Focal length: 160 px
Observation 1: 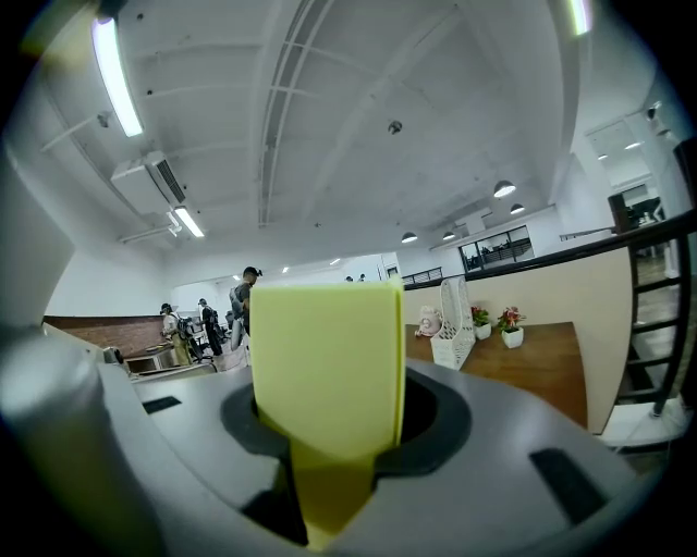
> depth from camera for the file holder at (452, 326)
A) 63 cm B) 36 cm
A
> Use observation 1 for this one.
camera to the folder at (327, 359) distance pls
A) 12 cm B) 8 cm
B
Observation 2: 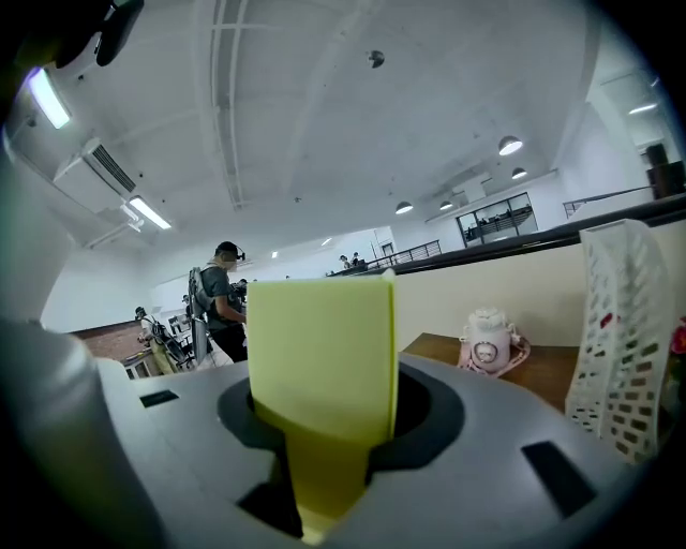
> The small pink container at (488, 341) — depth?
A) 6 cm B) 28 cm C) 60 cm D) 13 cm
B
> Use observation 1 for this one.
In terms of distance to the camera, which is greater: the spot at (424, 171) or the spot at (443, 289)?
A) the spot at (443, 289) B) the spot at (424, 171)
B
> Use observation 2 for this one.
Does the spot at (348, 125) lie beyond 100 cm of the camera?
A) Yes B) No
A
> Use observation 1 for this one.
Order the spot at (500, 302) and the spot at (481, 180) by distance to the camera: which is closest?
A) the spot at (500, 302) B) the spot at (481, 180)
A
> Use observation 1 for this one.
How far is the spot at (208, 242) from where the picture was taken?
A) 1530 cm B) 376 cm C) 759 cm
B
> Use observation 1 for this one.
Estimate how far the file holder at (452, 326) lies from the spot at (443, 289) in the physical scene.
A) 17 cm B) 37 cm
A
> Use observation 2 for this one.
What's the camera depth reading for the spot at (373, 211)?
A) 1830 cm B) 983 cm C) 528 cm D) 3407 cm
C
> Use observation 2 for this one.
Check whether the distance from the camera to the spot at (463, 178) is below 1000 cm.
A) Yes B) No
A
